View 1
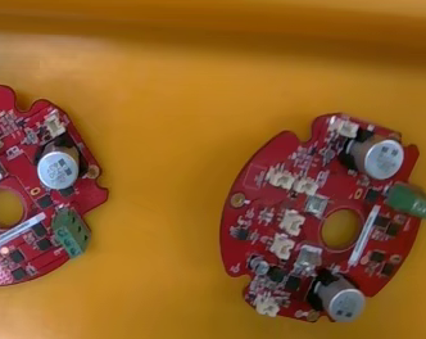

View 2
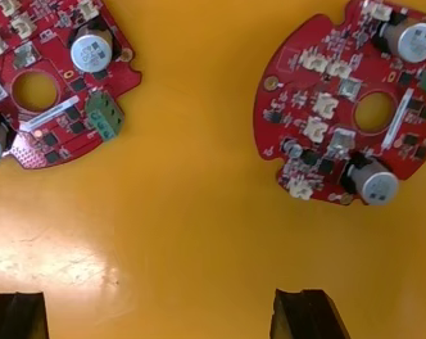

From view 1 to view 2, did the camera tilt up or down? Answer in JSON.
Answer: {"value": "down"}
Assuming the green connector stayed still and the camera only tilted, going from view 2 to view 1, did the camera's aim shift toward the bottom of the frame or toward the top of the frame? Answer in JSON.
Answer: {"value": "toward the top of the frame"}
